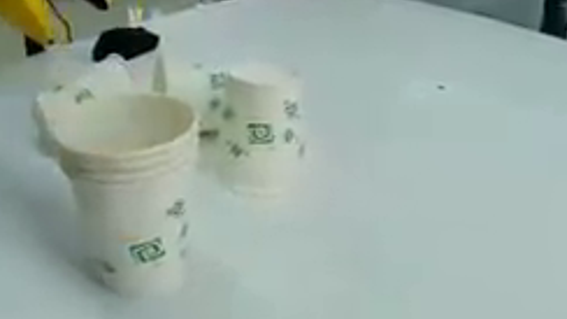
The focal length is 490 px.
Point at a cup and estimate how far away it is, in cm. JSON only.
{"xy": [152, 168], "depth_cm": 22.8}
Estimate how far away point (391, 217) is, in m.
0.33
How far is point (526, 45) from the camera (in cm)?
79.6
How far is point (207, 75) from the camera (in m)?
0.42
